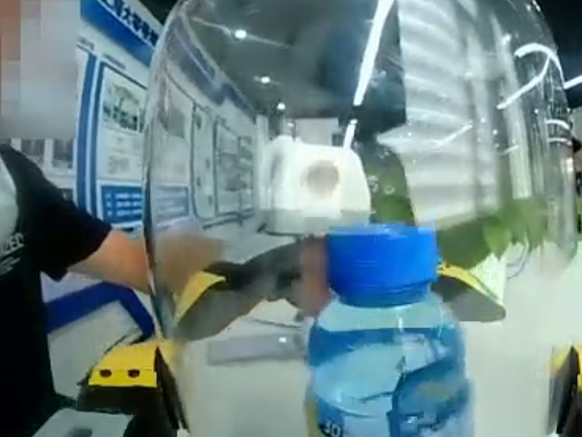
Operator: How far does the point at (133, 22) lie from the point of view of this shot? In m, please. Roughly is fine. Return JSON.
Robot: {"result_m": 2.1}
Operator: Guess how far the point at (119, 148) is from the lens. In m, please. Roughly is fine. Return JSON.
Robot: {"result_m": 2.1}
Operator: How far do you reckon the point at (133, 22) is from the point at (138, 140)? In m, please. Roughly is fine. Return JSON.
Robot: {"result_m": 0.9}
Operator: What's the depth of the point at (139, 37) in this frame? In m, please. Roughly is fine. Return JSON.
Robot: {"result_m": 2.2}
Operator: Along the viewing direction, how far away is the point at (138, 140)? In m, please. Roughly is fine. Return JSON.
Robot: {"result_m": 2.3}
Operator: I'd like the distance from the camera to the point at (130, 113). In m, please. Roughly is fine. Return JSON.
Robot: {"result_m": 2.2}
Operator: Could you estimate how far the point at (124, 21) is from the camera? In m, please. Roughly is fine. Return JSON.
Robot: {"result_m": 1.9}
